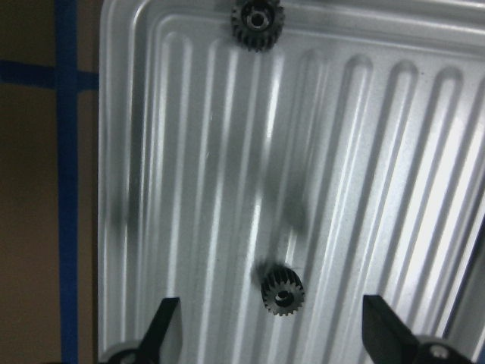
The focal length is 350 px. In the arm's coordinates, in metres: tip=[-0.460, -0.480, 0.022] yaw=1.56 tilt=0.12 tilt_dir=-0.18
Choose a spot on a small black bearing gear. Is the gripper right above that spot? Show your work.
Small black bearing gear: at (256, 19)
Where the gripper would land: (268, 291)
Gap right in the image ≈ -0.004 m
Gap up in the image ≈ 0.125 m
Image right, in the arm's axes = (cos(yaw), sin(yaw)) = (cos(1.56), sin(1.56)) = (0.011, 1.000)
Image up, in the arm's axes = (-sin(yaw), cos(yaw)) = (-1.000, 0.011)
Move = gap right × image right + gap up × image up = -0.004 × (0.011, 1.000) + 0.125 × (-1.000, 0.011) = (-0.125, -0.003) m
Goal = tip + move = (-0.460, -0.480) + (-0.125, -0.003) = (-0.585, -0.483) m
Distance to move = √((-0.125)² + (-0.003)²) = 0.125 m
Lined up (within 0.02 m)? 0.125 ≥ 0.02, so no
